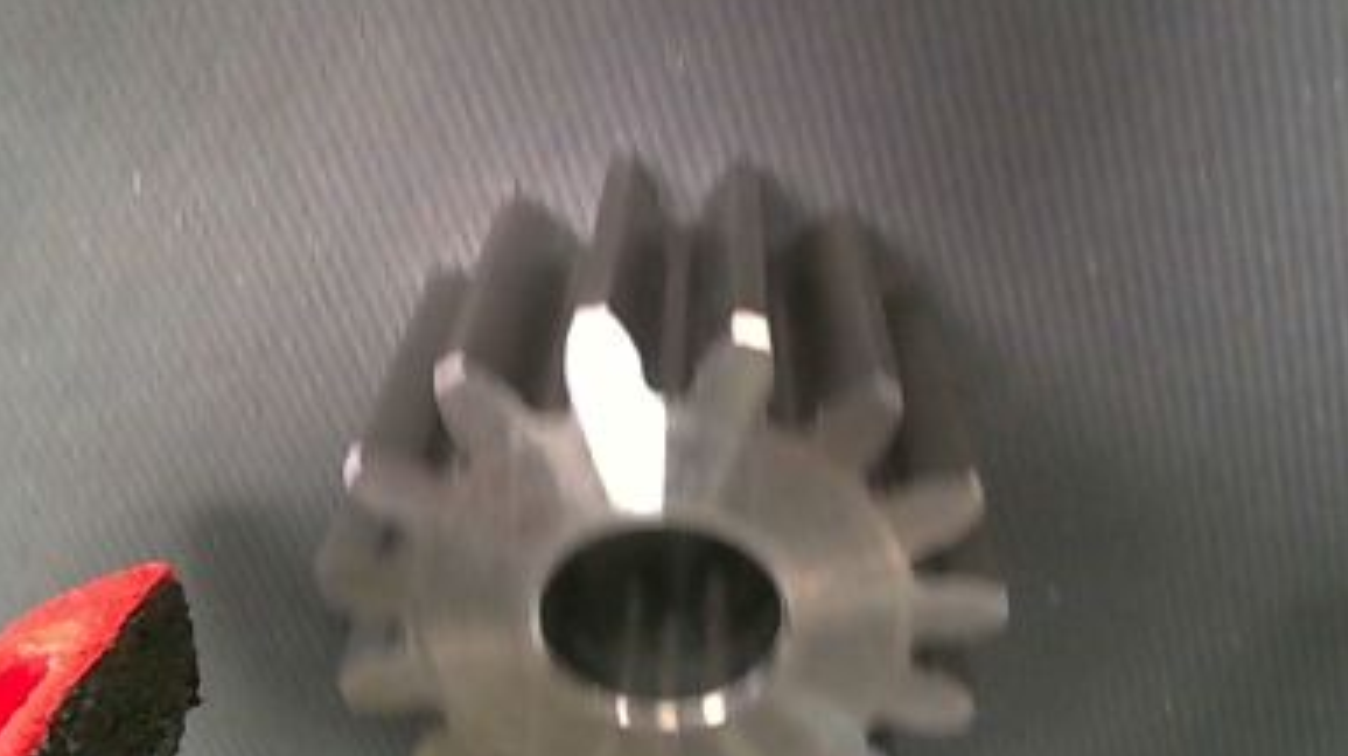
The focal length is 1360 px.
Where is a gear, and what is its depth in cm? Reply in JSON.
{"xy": [659, 474], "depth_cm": 7.9}
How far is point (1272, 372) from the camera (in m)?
0.10
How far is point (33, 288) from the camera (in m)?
0.10
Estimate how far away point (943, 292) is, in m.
0.10
